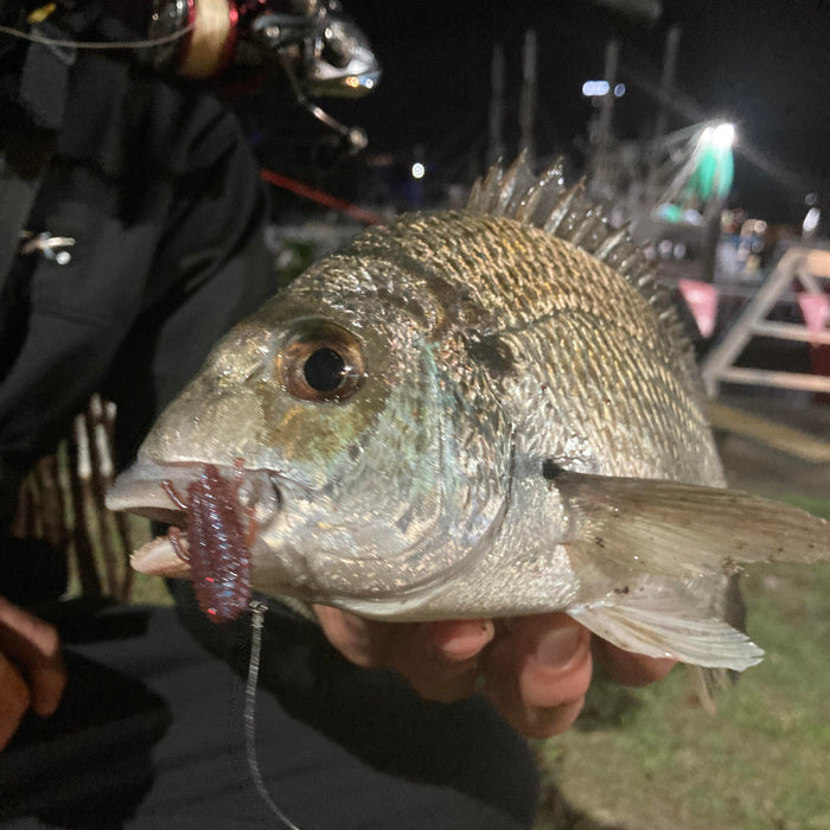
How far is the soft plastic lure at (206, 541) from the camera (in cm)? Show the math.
Edge pixels: (204, 467), (242, 614)
Real size ≈ 2.9 cm
Apparent size = √((242 - 204)² + (614 - 467)²) = 152 px
Focal length ≈ 870 px
Distance = focal length × real size / apparent size = 870 × 2.9 / 152 = 16.6 cm
